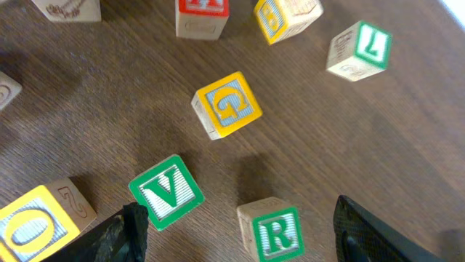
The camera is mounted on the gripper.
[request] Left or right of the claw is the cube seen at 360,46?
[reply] right
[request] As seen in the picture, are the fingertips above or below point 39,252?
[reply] Above.
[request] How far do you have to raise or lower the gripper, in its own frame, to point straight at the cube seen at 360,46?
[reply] Up by 5.3 centimetres.
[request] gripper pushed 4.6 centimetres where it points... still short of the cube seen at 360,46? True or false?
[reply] True.
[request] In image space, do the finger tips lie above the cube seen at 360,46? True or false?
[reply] False.
